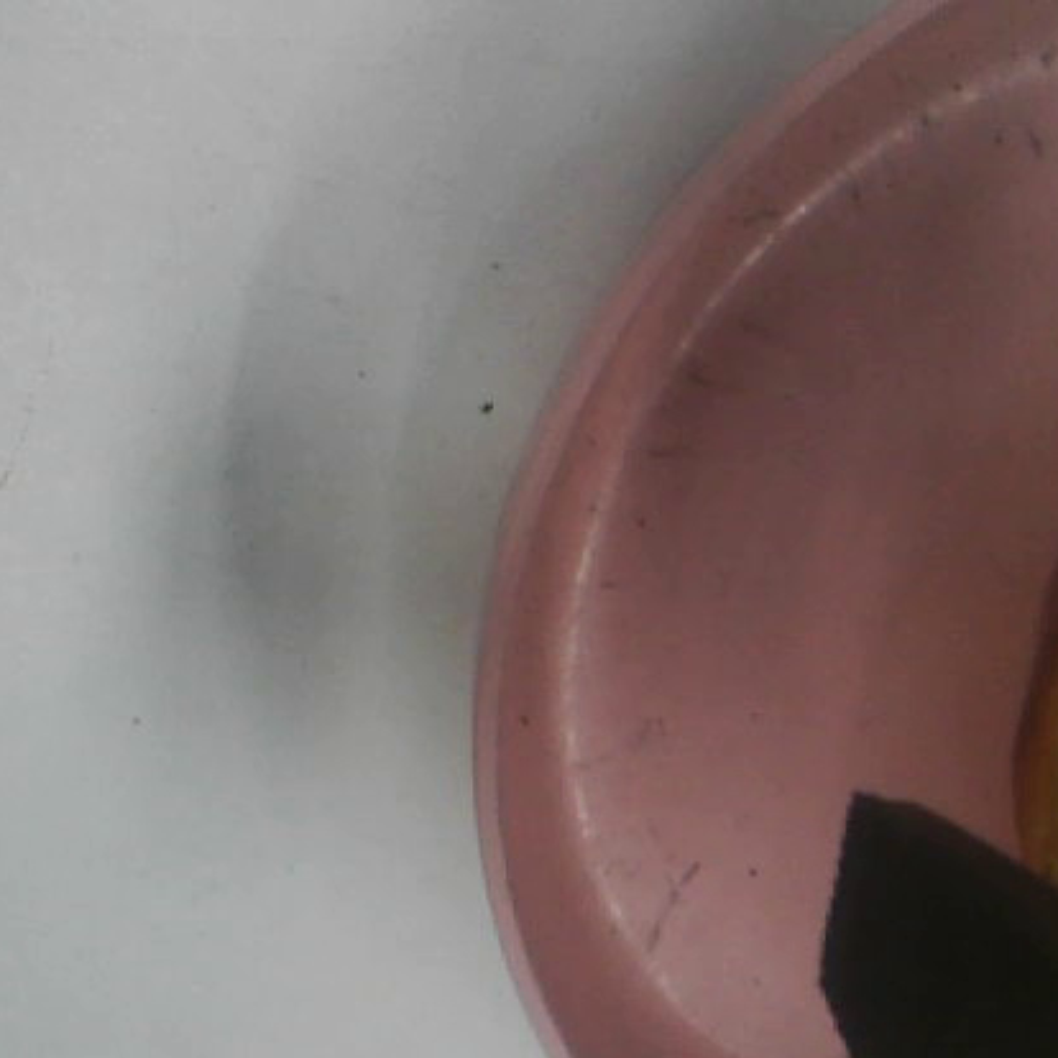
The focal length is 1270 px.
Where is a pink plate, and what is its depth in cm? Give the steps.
Position in the image: (847, 440)
Endpoints: (524, 472), (1039, 648)
Size in pixels = √((1039 - 524)² + (648 - 472)²) = 544 px
Real size ≈ 8.5 cm
Distance from the camera = focal length · real size / size in pixels = 1270 · 8.5 / 544 = 19.8 cm
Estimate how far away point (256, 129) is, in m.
0.182
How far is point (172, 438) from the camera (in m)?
0.191
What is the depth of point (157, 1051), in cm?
21.6
